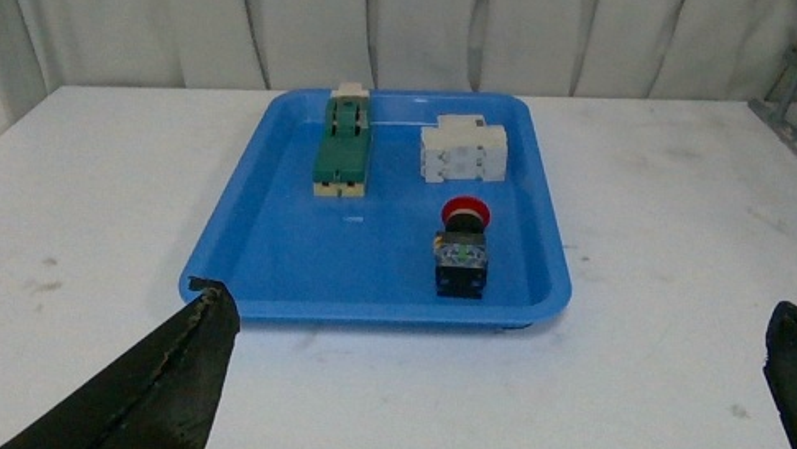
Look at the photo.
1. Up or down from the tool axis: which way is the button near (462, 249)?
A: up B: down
B
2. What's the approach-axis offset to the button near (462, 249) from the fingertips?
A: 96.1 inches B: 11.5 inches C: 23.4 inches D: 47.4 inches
B
